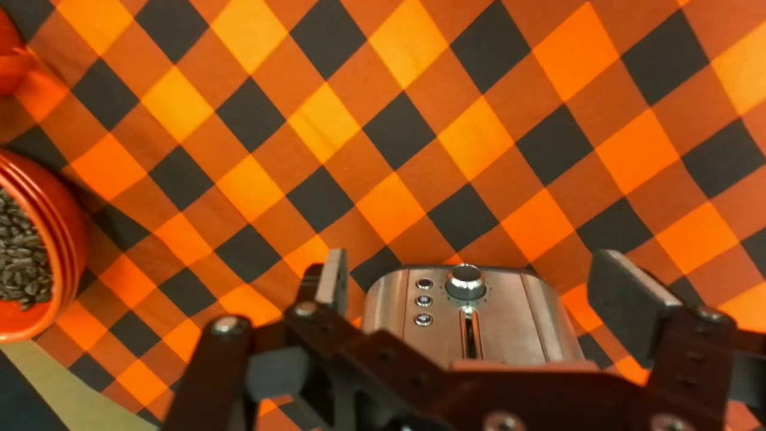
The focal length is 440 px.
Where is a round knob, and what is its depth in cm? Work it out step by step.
Position in the image: (467, 288)
Edge pixels: (446, 282), (485, 282)
Span in pixels = 485 - 446 = 39 px
Real span: about 2.4 cm
Distance from the camera = focal length * real span / span in pixels = 440 * 2.4 / 39 = 27.1 cm
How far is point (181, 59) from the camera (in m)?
0.309
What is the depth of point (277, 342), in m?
0.111
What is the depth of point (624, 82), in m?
0.277
